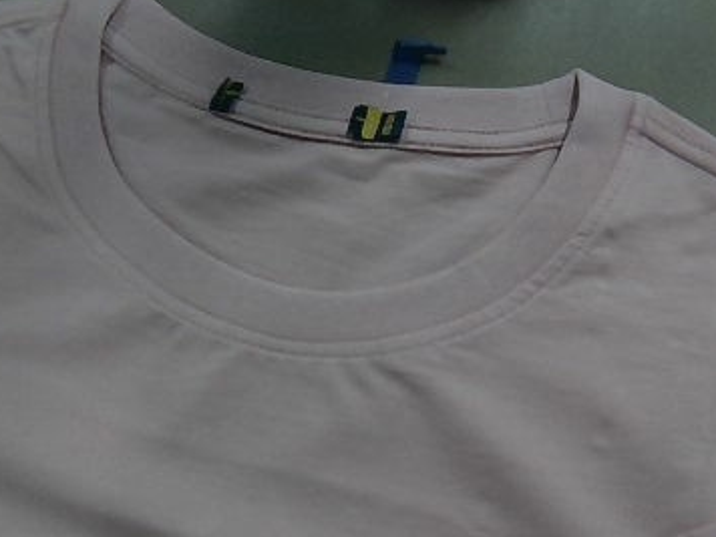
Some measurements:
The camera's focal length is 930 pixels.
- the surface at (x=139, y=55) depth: 31.7 cm
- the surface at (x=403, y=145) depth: 28.8 cm
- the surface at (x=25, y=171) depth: 30.1 cm
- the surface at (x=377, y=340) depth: 26.1 cm
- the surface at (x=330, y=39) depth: 31.0 cm
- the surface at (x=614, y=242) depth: 26.6 cm
